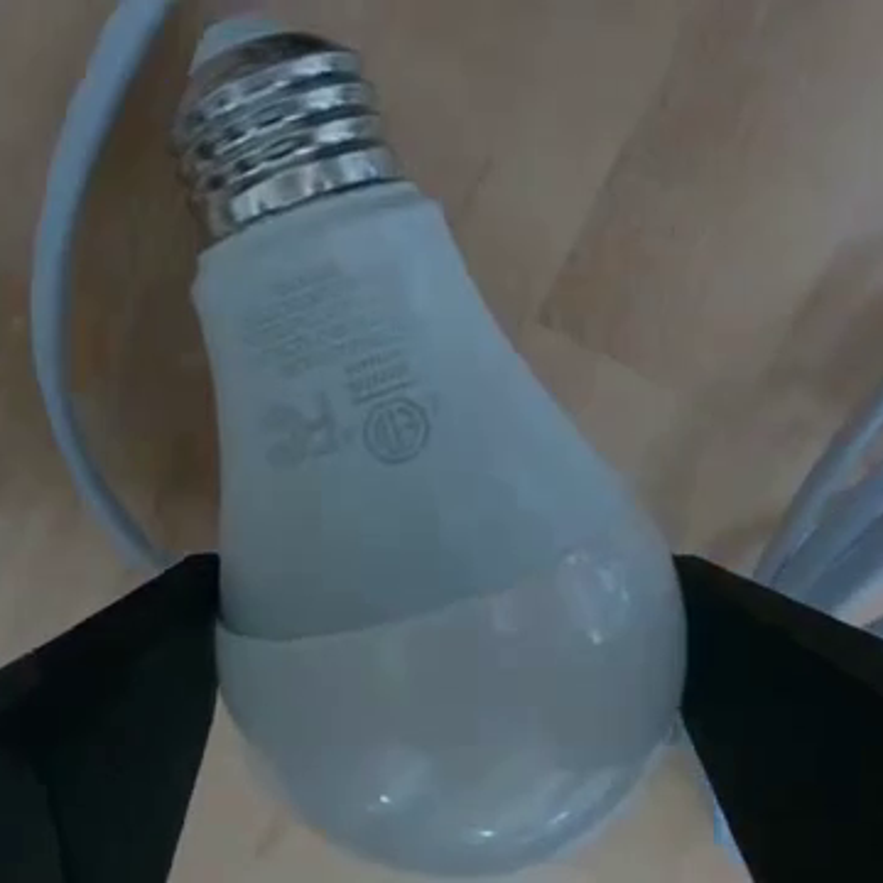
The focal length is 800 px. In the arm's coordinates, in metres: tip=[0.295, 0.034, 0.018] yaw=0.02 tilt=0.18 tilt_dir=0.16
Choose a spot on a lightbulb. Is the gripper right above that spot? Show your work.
Lightbulb: pixel (410, 494)
Going straight down, the gripper lands at: (443, 581)
Error right in the picture ~ -0.010 m
Error up in the picture ~ 0.021 m
Picture right, in the arm's axes = (cos(yaw), sin(yaw)) = (cos(0.02), sin(0.02)) = (1.000, 0.020)
Picture up, in the arm's axes = (-sin(yaw), cos(yaw)) = (-0.020, 1.000)
Move = error right * picture right + error up * picture up = -0.010 * (1.000, 0.020) + 0.021 * (-0.020, 1.000) = (-0.010, 0.021) m
New position = tip + move = (0.295, 0.034) + (-0.010, 0.021) = (0.285, 0.055) m
Distance to move = sqrt((-0.010)**2 + 0.021**2) = 0.023 m
Lined up (within 0.02 m)? 0.023 >= 0.02, so no
